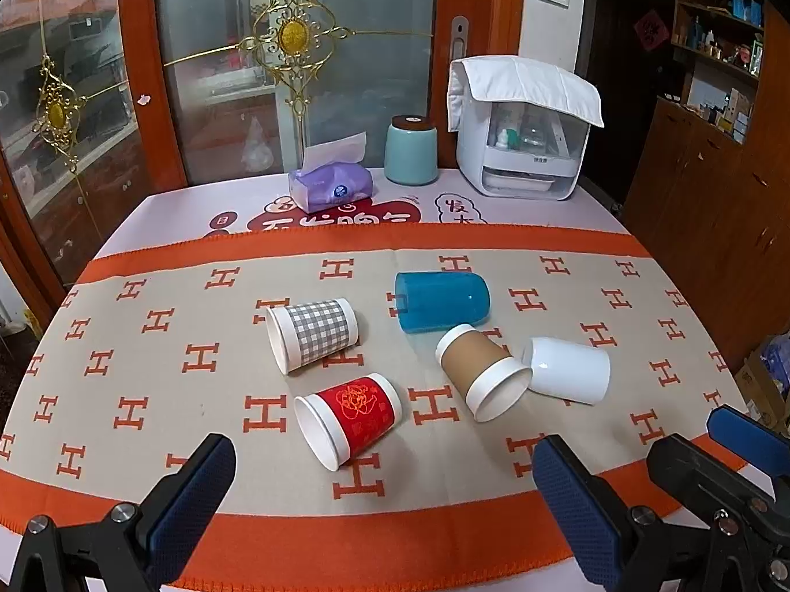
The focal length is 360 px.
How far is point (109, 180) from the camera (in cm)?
136.0
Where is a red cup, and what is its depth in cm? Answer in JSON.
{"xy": [350, 418], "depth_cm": 28.1}
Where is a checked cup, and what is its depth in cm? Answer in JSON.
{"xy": [314, 332], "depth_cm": 34.8}
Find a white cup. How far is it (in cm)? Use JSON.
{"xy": [569, 371], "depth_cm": 32.9}
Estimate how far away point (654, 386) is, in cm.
36.5
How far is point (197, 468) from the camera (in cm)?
8.7
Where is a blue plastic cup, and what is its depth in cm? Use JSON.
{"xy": [442, 300], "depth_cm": 39.0}
